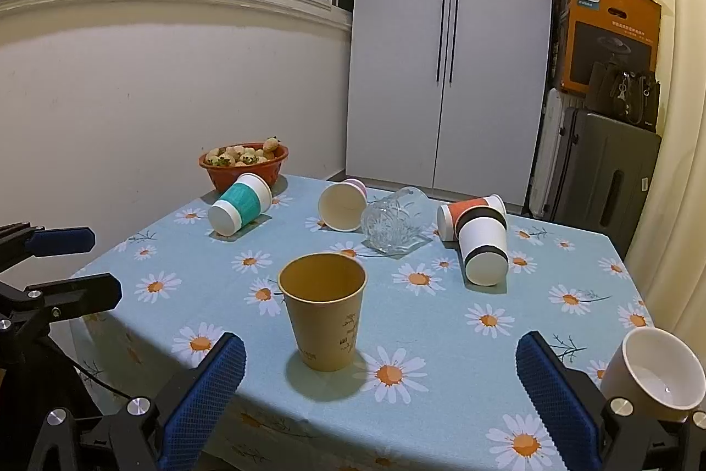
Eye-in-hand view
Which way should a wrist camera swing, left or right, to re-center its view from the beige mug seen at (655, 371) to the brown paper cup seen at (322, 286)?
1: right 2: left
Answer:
2
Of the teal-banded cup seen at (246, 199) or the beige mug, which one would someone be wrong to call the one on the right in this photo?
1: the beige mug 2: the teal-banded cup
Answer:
2
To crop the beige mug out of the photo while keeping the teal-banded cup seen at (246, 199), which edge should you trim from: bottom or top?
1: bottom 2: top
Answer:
1
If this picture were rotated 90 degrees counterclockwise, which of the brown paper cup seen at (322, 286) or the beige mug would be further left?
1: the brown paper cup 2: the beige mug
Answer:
1
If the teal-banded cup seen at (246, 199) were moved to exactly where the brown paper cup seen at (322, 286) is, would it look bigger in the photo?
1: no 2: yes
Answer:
2
